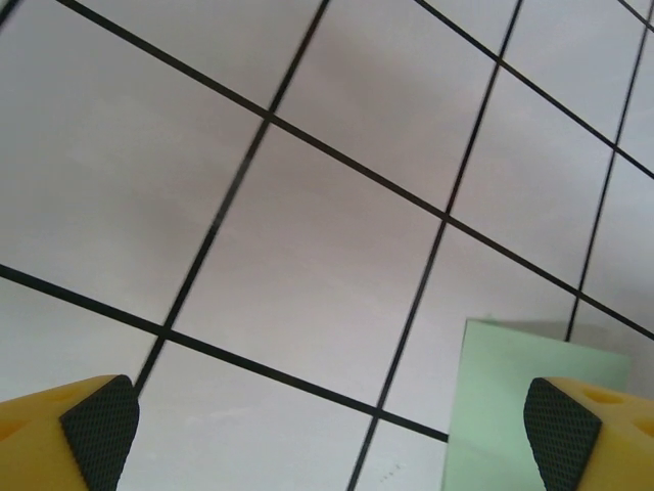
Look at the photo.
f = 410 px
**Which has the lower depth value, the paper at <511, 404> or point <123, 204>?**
point <123, 204>

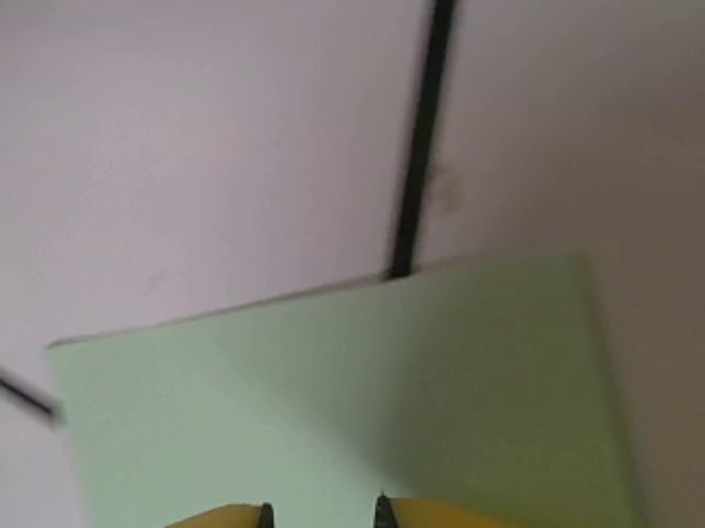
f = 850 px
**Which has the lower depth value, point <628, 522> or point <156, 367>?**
point <628, 522>

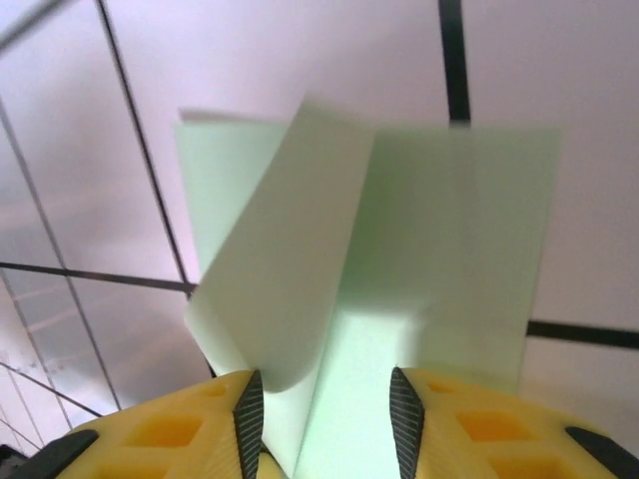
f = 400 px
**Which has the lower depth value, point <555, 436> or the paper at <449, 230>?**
point <555, 436>

